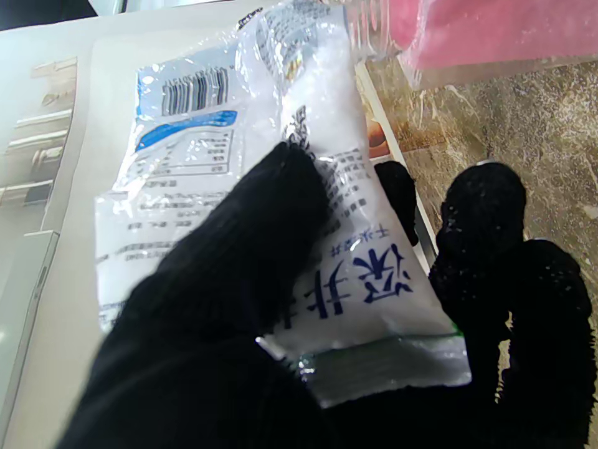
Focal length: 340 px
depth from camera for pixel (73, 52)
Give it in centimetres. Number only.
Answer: 94.1
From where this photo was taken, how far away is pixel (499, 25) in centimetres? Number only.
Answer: 13.0
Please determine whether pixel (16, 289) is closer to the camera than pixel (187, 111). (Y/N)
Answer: N
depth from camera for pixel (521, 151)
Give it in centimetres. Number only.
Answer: 23.4
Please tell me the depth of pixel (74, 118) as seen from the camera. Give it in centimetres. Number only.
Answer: 80.5
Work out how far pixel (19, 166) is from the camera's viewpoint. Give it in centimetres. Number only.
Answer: 74.9
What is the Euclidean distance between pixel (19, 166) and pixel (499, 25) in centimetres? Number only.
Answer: 88.7
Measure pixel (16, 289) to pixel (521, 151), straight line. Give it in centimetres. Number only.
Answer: 71.3
